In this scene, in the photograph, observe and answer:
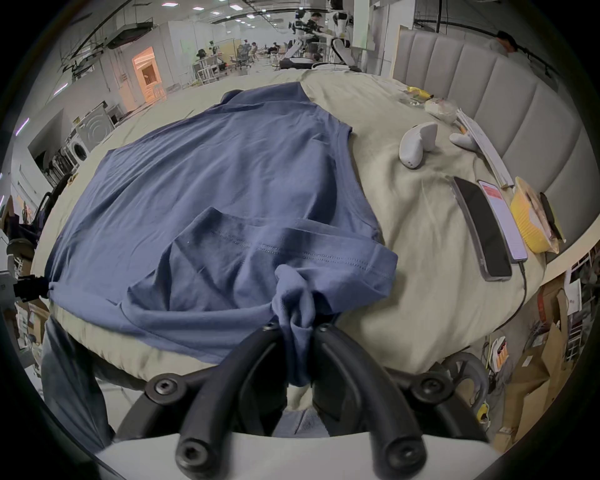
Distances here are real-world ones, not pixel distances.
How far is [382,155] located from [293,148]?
0.411 feet

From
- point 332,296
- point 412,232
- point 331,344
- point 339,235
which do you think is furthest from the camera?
point 412,232

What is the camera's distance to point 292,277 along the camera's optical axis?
0.345 ft

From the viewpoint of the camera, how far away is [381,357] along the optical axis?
0.354 ft

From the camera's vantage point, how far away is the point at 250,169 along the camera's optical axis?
202mm

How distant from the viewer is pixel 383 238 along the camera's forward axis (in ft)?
0.501

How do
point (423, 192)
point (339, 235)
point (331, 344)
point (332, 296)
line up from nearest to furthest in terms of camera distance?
point (331, 344) < point (332, 296) < point (339, 235) < point (423, 192)

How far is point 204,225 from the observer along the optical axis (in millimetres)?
149

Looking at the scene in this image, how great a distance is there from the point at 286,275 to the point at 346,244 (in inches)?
1.95

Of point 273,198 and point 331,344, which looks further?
point 273,198

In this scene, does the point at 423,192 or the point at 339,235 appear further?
the point at 423,192

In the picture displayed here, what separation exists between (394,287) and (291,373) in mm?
105

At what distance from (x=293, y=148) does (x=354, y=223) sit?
0.138 metres

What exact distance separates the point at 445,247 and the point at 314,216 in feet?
0.478

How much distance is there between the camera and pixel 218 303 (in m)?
0.122

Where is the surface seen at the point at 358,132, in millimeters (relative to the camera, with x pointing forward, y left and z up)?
(246, -95, 176)

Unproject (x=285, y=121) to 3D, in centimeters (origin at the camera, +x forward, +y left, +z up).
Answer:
(26.5, 2.5, 20.9)

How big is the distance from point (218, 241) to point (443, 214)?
0.252 meters

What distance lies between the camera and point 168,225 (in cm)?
16.2

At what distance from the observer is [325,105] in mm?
306

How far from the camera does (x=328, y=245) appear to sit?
129 millimetres

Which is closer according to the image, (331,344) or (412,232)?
(331,344)

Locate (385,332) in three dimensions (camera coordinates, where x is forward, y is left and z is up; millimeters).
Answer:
(116, -66, -72)
